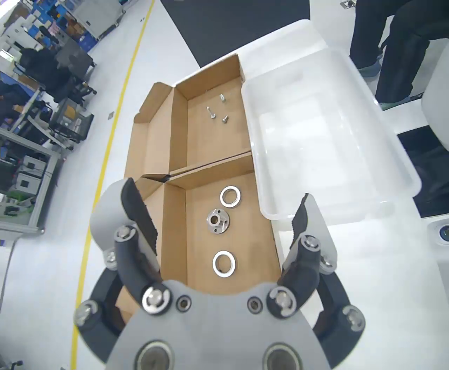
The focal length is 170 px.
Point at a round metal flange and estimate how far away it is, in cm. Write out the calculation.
Location: (217, 219)
Edge pixels: (206, 221), (229, 221)
Size in pixels = 229 − 206 = 23 px
Physical size ≈ 5.0 cm
Distance = focal length × physical size ÷ size in pixels = 170 × 5.0 ÷ 23 = 37.0 cm
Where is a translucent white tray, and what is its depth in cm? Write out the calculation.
Location: (320, 138)
Edge pixels: (286, 64), (351, 221)
Size in pixels = √((351 − 286)² + (221 − 64)²) = 170 px
Physical size ≈ 32.1 cm
Distance = focal length × physical size ÷ size in pixels = 170 × 32.1 ÷ 170 = 32.1 cm
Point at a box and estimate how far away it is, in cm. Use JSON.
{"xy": [175, 136], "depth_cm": 46.9}
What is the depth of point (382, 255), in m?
0.24
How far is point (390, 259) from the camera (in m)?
0.24
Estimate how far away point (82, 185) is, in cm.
203.8
